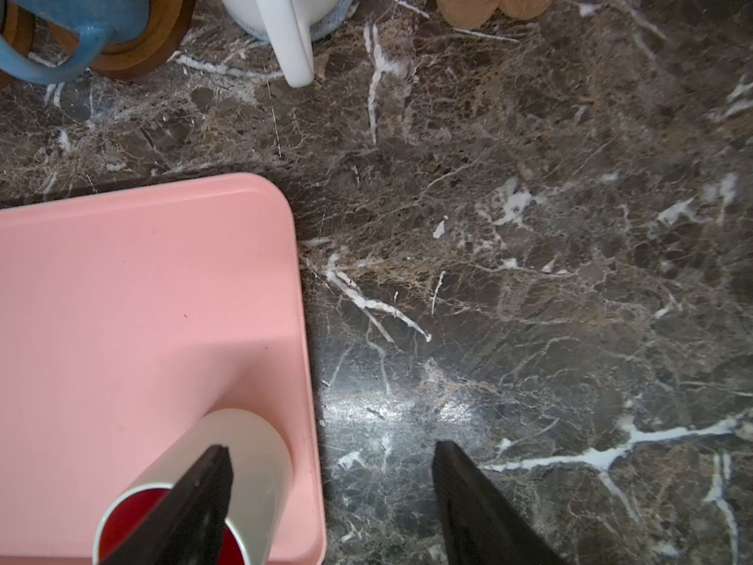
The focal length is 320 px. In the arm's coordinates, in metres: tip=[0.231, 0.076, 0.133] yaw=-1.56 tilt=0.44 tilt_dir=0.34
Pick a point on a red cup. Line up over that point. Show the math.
Red cup: pixel (121, 522)
Spot straight below the gripper: (358, 348)
Gap right in the image ≈ -0.117 m
Gap up in the image ≈ -0.070 m
Image right, in the arm's axes = (cos(yaw), sin(yaw)) = (cos(-1.56), sin(-1.56)) = (0.011, -1.000)
Image up, in the arm's axes = (-sin(yaw), cos(yaw)) = (1.000, 0.011)
Move = gap right × image right + gap up × image up = -0.117 × (0.011, -1.000) + (-0.070) × (1.000, 0.011) = (-0.071, 0.116) m
New position = tip + move = (0.231, 0.076) + (-0.071, 0.116) = (0.160, 0.192) m
Length of the move = √((-0.071)² + 0.116²) = 0.136 m
Lined up before moving (within 0.02 m)? 0.136 ≥ 0.02, so no
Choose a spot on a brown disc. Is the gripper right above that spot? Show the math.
Brown disc: pixel (127, 60)
Spot straight below the gripper: (358, 348)
Gap right in the image ≈ -0.156 m
Gap up in the image ≈ 0.186 m
Image right, in the arm's axes = (cos(yaw), sin(yaw)) = (cos(-1.56), sin(-1.56)) = (0.011, -1.000)
Image up, in the arm's axes = (-sin(yaw), cos(yaw)) = (1.000, 0.011)
Move = gap right × image right + gap up × image up = -0.156 × (0.011, -1.000) + 0.186 × (1.000, 0.011) = (0.184, 0.158) m
New position = tip + move = (0.231, 0.076) + (0.184, 0.158) = (0.415, 0.234) m
Length of the move = √(0.184² + 0.158²) = 0.243 m
Lined up (within 0.02 m)? 0.243 ≥ 0.02, so no
